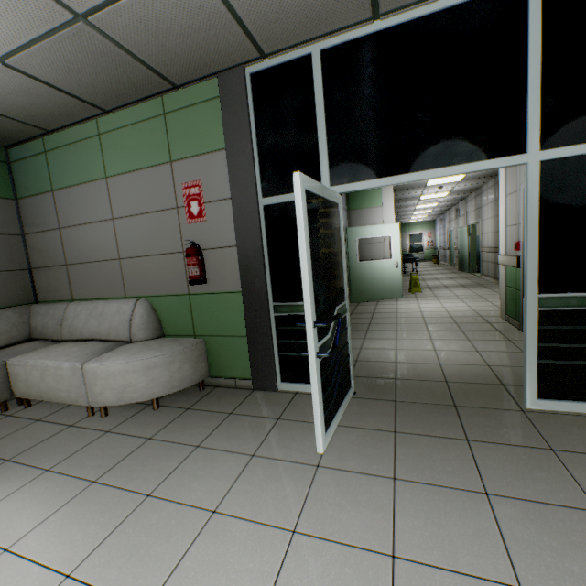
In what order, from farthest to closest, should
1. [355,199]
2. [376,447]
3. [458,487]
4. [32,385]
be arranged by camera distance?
[355,199] > [32,385] > [376,447] > [458,487]

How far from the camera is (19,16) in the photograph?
6.76 ft

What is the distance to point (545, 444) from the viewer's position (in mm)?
2029

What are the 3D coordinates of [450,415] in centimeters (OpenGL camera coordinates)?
(133, -103, -247)

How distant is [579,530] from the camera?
143cm

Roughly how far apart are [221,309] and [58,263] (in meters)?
2.68

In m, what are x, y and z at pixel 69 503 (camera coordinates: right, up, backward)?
(-1.45, -1.36, -1.90)

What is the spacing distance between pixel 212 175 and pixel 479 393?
3444 millimetres

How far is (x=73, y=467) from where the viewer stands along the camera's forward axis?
2246 mm

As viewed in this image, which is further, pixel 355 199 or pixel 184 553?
pixel 355 199

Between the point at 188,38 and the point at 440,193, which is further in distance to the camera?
the point at 440,193

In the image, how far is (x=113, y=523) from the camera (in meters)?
1.71

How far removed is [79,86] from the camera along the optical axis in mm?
2889

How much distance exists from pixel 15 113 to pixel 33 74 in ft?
3.03

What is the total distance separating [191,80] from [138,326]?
8.86 feet

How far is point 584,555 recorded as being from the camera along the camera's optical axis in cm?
132

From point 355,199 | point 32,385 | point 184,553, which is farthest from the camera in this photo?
point 355,199

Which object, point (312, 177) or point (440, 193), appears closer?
point (312, 177)

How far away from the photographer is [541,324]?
7.79 ft

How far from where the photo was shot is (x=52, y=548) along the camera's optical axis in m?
1.59

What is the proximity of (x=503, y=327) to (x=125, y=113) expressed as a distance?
20.0 feet

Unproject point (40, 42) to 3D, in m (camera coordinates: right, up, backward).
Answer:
(-2.00, 1.99, -2.33)

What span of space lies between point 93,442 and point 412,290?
837 cm
